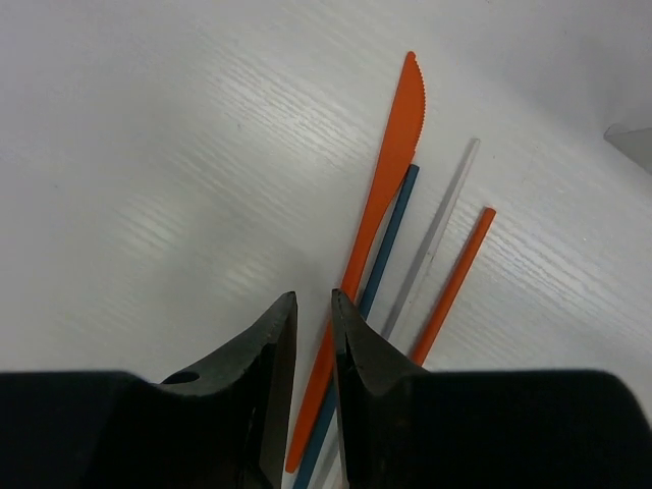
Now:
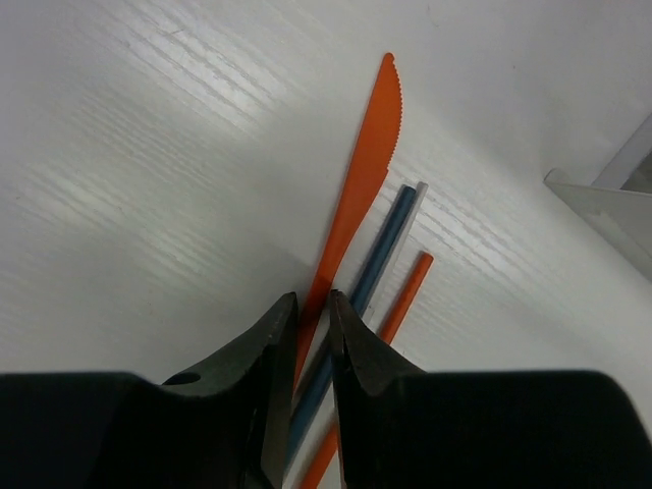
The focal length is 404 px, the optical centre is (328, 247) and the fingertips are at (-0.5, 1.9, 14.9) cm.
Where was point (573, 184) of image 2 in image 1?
[633, 130]
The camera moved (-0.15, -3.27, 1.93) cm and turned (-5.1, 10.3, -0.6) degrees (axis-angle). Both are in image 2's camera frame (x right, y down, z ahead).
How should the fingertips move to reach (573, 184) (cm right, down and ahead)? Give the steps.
In image 1: (633, 130)
Lens distortion: small
Without the rotation = (633, 130) rotated by (5.1, -10.3, 0.6) degrees = (539, 108)
Parallax in y = 108 - 184 = -76 px
Pixels from centre = 108 - 247 = -139 px
Depth = (focal length * move down - pixels from centre * move ahead) / parallax = (404 * (-3.27) - (-139) * 1.93) / (-76) = (-1321.08 - (-268.27)) / (-76) = -1052.81 / (-76) = 13.9 cm
Right of the camera = (x - centre x) * depth / focal length = (573 - 328) * 13.9 / 404 = 8.4 cm
Down from the camera = (y - centre y) * depth / focal length = (184 - 247) * 13.9 / 404 = -2.2 cm
Offset = (right, down, depth) - fingertips = (8.4, -2.2, 13.9) - (-0.5, 1.9, 14.9) = (8.9, -4.1, -1.0) cm
Between the fingers? no
